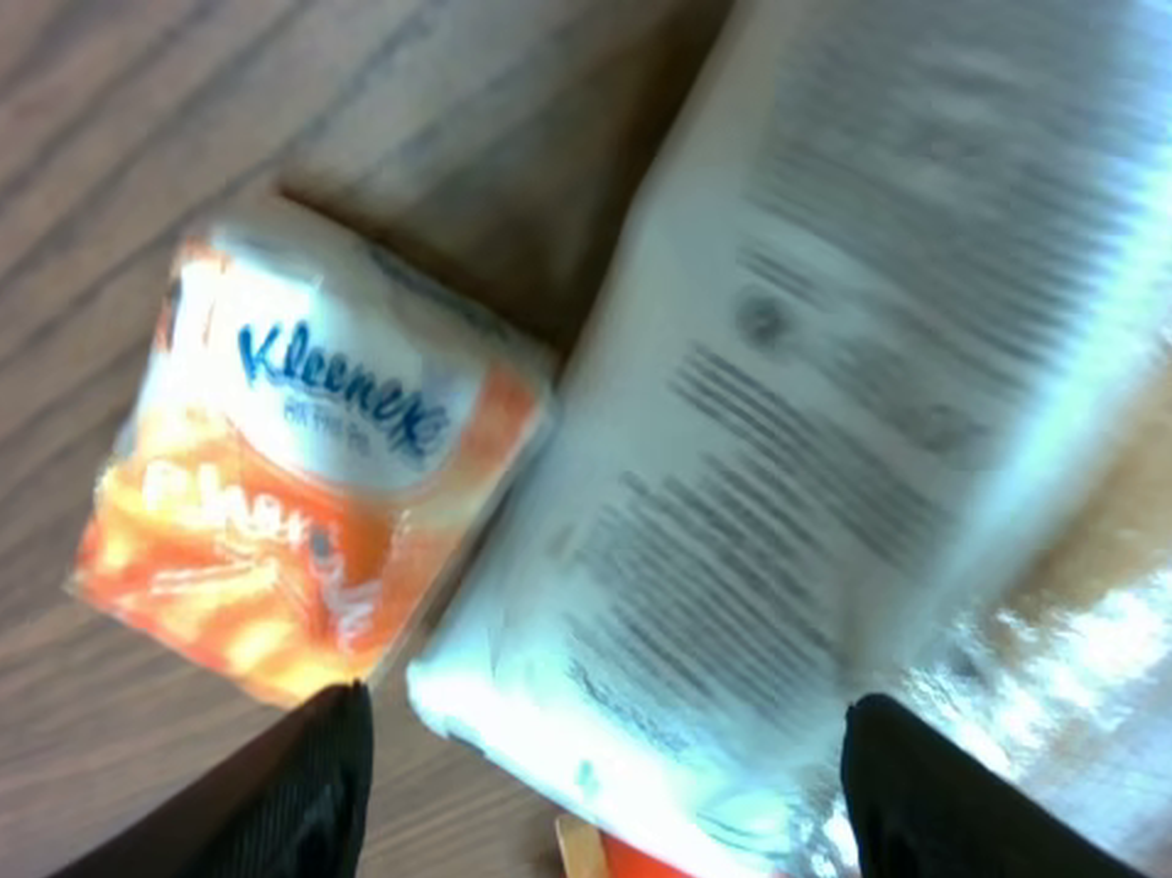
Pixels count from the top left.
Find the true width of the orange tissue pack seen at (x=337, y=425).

5.2 centimeters

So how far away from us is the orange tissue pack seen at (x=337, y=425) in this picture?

11.2 centimeters

